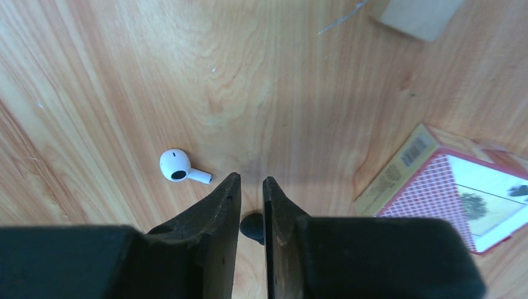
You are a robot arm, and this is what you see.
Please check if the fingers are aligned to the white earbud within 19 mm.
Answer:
no
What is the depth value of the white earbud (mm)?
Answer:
142 mm
